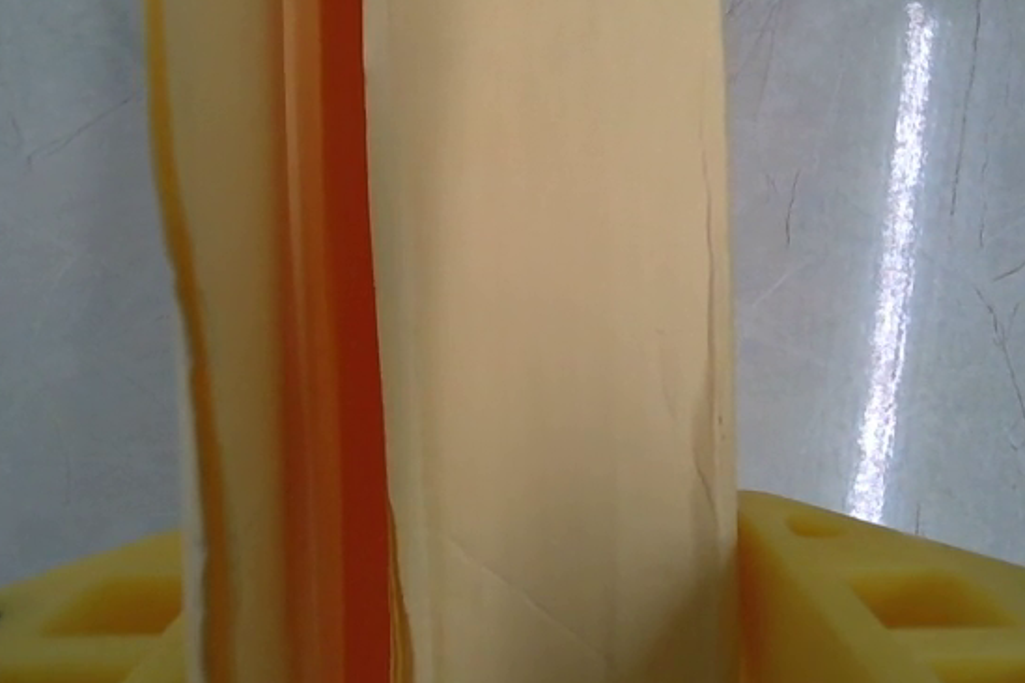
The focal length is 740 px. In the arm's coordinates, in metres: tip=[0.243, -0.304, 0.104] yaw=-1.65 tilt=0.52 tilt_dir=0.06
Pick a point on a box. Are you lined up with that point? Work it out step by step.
Box: at (525, 273)
Where the gripper would land: (520, 531)
Gap right in the picture ~ 0.004 m
Gap up in the picture ~ 0.031 m
Picture right, in the arm's axes = (cos(yaw), sin(yaw)) = (cos(-1.65), sin(-1.65)) = (-0.079, -0.997)
Picture up, in the arm's axes = (-sin(yaw), cos(yaw)) = (0.997, -0.079)
Move = gap right * picture right + gap up * picture up = 0.004 * (-0.079, -0.997) + 0.031 * (0.997, -0.079) = (0.031, -0.006) m
Goal = tip + move = (0.243, -0.304) + (0.031, -0.006) = (0.274, -0.310) m
Length of the move = sqrt(0.031**2 + (-0.006)**2) = 0.032 m
Lined up (within 0.02 m)? 0.032 >= 0.02, so no
